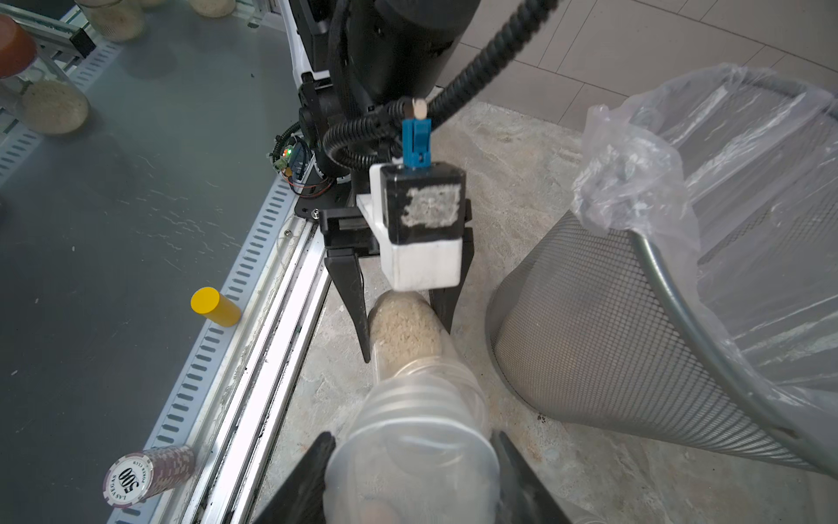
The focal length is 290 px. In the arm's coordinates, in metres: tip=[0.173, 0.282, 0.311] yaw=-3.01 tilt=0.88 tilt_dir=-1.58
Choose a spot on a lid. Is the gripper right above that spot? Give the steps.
Lid: pixel (126, 484)
Going straight down, the gripper lands at: (367, 421)
Error right in the picture ≈ -0.219 m
Error up in the picture ≈ -0.050 m
Picture right, in the arm's axes = (cos(yaw), sin(yaw)) = (cos(-3.01), sin(-3.01)) = (-0.991, -0.131)
Picture up, in the arm's axes = (-sin(yaw), cos(yaw)) = (0.131, -0.991)
Move = error right × picture right + error up × picture up = -0.219 × (-0.991, -0.131) + (-0.050) × (0.131, -0.991) = (0.210, 0.078) m
New position = tip + move = (0.173, 0.282) + (0.210, 0.078) = (0.383, 0.360) m
Distance to move = √(0.210² + 0.078²) = 0.224 m
Lined up (within 0.02 m)? 0.224 ≥ 0.02, so no
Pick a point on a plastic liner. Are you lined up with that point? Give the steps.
Plastic liner: pixel (708, 170)
Going straight down, the gripper lands at: (367, 421)
Error right in the picture ≈ 0.277 m
Error up in the picture ≈ 0.196 m
Picture right, in the arm's axes = (cos(yaw), sin(yaw)) = (cos(-3.01), sin(-3.01)) = (-0.991, -0.131)
Picture up, in the arm's axes = (-sin(yaw), cos(yaw)) = (0.131, -0.991)
Move = error right × picture right + error up × picture up = 0.277 × (-0.991, -0.131) + 0.196 × (0.131, -0.991) = (-0.249, -0.231) m
New position = tip + move = (0.173, 0.282) + (-0.249, -0.231) = (-0.076, 0.051) m
Distance to move = √((-0.249)² + (-0.231)²) = 0.340 m
Lined up (within 0.02 m)? 0.340 ≥ 0.02, so no
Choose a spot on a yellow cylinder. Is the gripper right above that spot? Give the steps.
Yellow cylinder: pixel (211, 304)
Going straight down, the gripper lands at: (367, 421)
Error right in the picture ≈ -0.187 m
Error up in the picture ≈ 0.113 m
Picture right, in the arm's axes = (cos(yaw), sin(yaw)) = (cos(-3.01), sin(-3.01)) = (-0.991, -0.131)
Picture up, in the arm's axes = (-sin(yaw), cos(yaw)) = (0.131, -0.991)
Move = error right × picture right + error up × picture up = -0.187 × (-0.991, -0.131) + 0.113 × (0.131, -0.991) = (0.200, -0.087) m
New position = tip + move = (0.173, 0.282) + (0.200, -0.087) = (0.373, 0.195) m
Distance to move = √(0.200² + (-0.087)²) = 0.218 m
Lined up (within 0.02 m)? 0.218 ≥ 0.02, so no
